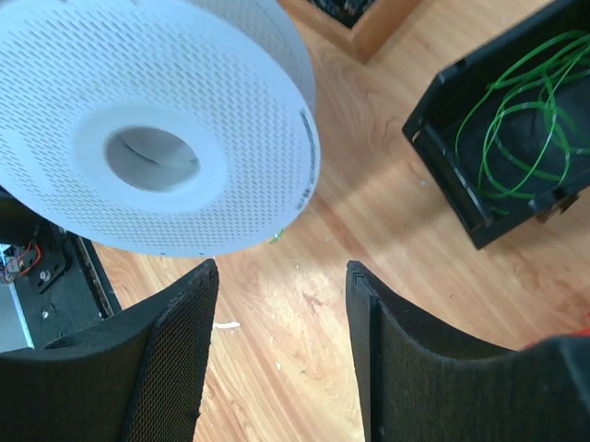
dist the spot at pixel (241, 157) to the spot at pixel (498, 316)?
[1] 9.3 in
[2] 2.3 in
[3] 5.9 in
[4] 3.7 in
1
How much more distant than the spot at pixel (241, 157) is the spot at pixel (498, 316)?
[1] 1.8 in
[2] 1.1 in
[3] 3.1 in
3
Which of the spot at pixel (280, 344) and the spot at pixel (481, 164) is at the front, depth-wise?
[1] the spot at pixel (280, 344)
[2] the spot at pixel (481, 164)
2
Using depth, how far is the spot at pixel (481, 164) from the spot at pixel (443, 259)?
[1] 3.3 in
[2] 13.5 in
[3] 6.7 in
1
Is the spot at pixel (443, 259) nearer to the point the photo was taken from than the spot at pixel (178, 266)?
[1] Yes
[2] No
1
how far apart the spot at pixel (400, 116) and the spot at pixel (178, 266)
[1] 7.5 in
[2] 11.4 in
2
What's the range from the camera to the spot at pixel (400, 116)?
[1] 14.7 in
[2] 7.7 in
1
